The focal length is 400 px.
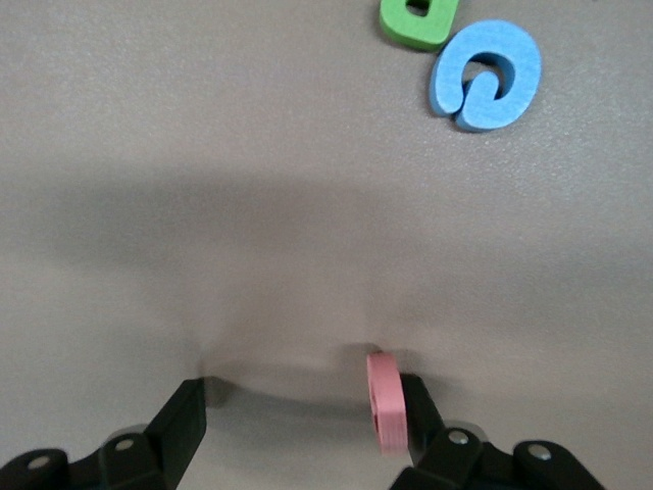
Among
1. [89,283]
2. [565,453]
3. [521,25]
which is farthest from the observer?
[89,283]

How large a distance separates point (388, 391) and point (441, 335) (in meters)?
0.033

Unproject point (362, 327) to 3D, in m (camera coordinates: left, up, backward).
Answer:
(-0.012, -0.029, -0.144)

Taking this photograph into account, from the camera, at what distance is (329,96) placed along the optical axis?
0.130 metres

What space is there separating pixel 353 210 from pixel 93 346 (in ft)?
0.367

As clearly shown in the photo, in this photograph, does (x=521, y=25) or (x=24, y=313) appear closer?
(x=521, y=25)

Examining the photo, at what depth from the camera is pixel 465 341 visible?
14.4 cm

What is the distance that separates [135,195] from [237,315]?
2.21 inches

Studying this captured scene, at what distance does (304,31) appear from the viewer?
12.7 cm

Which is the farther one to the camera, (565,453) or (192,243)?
(192,243)

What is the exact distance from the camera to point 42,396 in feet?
0.509

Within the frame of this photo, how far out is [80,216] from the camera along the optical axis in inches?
5.55

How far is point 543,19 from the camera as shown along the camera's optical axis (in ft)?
0.407

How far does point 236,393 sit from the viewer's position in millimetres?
151

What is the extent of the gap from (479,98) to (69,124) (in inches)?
5.38

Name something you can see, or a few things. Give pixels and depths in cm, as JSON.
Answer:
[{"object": "green letter", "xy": [417, 20], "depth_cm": 11.8}, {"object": "pink letter", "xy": [386, 401], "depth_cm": 12.1}, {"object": "blue letter", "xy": [485, 74], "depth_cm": 12.0}]

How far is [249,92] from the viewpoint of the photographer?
131 millimetres

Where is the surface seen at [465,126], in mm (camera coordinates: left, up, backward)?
(-44, 38, -125)
